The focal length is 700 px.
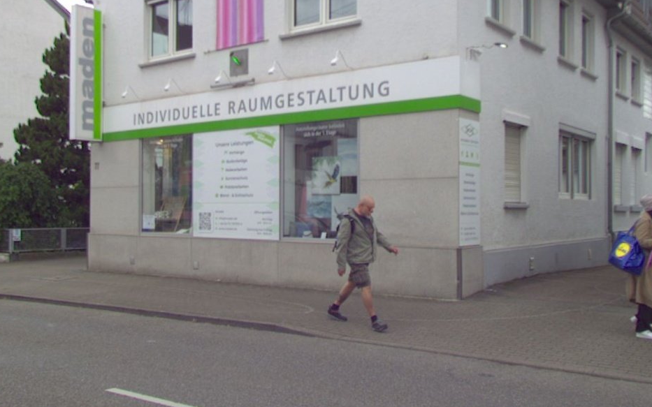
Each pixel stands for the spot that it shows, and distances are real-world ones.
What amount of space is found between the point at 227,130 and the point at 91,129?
163 inches

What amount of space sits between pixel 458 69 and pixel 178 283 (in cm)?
697

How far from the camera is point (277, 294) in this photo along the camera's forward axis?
12.3 metres

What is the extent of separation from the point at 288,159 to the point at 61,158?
34.9ft

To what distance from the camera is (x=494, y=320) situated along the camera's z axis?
31.5 ft

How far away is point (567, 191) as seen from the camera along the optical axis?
16.6 metres

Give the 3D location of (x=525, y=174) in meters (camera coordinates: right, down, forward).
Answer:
(3.84, -0.54, 13.88)

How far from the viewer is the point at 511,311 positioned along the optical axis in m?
10.1

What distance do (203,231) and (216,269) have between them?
2.78ft

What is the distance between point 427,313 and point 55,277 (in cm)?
960

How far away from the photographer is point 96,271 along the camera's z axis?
53.9ft

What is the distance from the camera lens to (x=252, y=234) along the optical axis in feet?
44.8

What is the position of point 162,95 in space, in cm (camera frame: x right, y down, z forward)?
(-365, -235, 1529)

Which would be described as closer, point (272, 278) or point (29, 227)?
point (272, 278)

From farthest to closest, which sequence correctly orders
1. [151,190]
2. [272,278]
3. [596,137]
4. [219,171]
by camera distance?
[596,137] > [151,190] > [219,171] > [272,278]

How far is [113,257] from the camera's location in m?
16.1

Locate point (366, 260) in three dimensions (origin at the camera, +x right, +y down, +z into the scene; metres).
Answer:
(0.52, 0.73, 9.35)

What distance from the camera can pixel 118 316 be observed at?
10571mm

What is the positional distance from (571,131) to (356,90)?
20.8 ft

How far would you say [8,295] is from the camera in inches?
498

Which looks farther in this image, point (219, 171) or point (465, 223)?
point (219, 171)

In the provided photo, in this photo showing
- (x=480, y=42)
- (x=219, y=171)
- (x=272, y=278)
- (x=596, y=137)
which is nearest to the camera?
(x=480, y=42)

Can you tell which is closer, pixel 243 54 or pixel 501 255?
pixel 501 255
